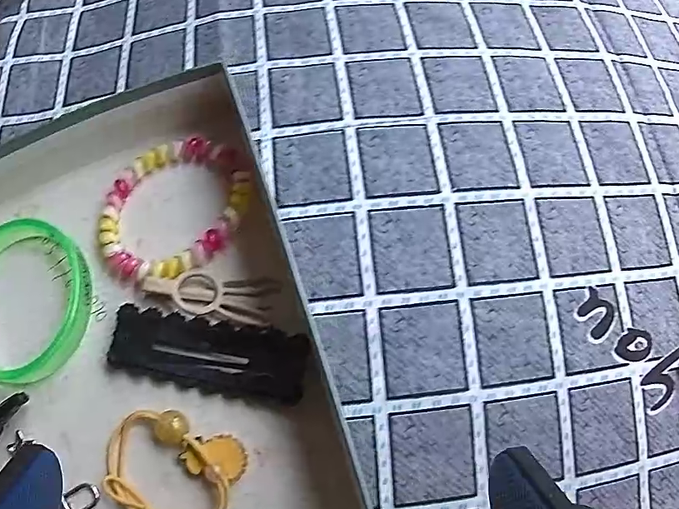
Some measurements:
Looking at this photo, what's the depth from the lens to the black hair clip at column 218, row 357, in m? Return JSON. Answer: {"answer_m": 0.204}
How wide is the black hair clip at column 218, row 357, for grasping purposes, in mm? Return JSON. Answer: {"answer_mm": 26}
